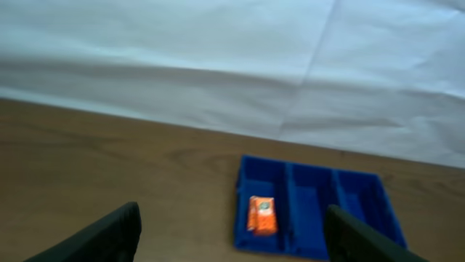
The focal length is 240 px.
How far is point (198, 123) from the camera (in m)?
0.616
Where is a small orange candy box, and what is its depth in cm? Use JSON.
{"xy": [262, 224], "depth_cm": 43.8}
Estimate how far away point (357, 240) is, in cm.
6.9
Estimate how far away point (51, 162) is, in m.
0.506
